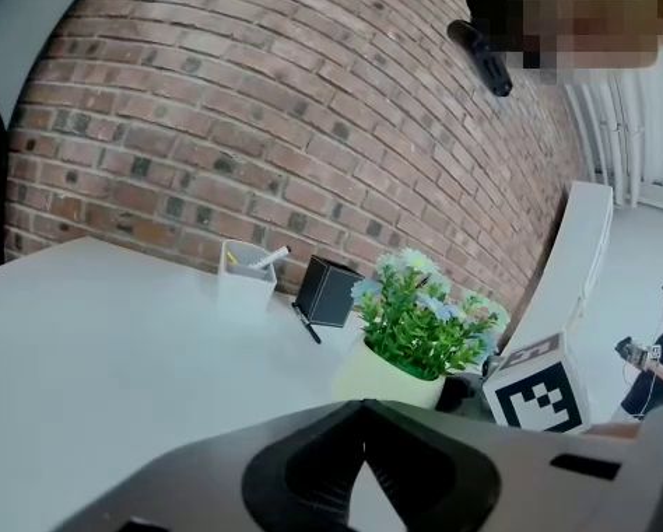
The camera sees the black cube box seen at (325, 293) at a depth of 359 millimetres.
Looking at the spot at pixel (347, 280) and the spot at pixel (467, 392), what sits nearer the lens is the spot at pixel (467, 392).
Between the spot at pixel (505, 388) and the spot at pixel (176, 209), the one that comes first in depth is the spot at pixel (505, 388).
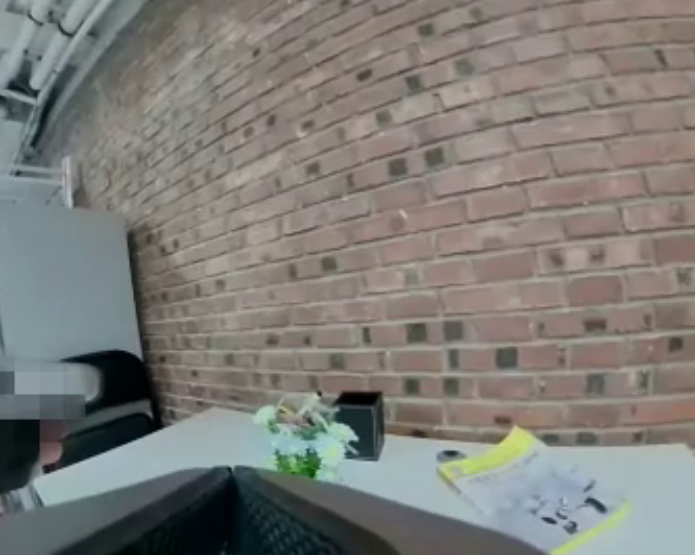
The camera sees the brick wall seen at (508, 165) at a depth of 492 millimetres.
Looking at the spot at pixel (186, 147) and the spot at pixel (297, 42), what sits nearer the lens is the spot at pixel (297, 42).
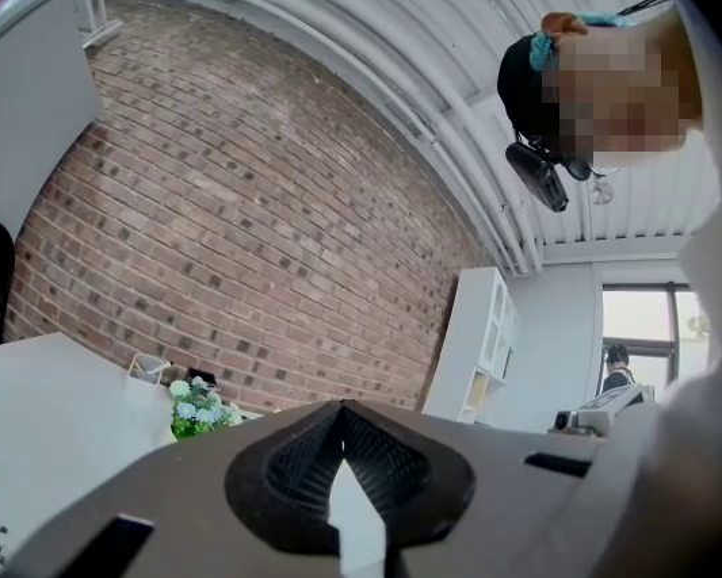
The camera sees the brick wall seen at (251, 215) at a depth of 435 millimetres.
Looking at the spot at pixel (379, 286) and the spot at pixel (263, 355), what sits nearer the lens is the spot at pixel (263, 355).
